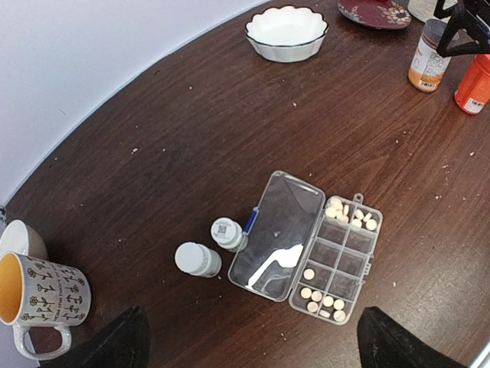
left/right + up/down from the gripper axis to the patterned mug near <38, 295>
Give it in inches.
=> left: 9.3 in / down: 3.9 in
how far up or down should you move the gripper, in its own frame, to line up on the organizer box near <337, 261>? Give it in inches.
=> down: 3.3 in
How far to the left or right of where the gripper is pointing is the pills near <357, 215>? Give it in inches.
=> right: 4.5 in
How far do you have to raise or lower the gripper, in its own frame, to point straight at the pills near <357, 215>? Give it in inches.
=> down: 1.9 in
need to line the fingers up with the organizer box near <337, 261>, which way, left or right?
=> right
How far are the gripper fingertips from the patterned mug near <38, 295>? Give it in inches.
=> about 10.5 in
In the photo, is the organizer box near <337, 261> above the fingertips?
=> yes
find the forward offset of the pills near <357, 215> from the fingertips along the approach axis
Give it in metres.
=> about 0.174 m
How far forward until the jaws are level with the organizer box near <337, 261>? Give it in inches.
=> about 5.5 in
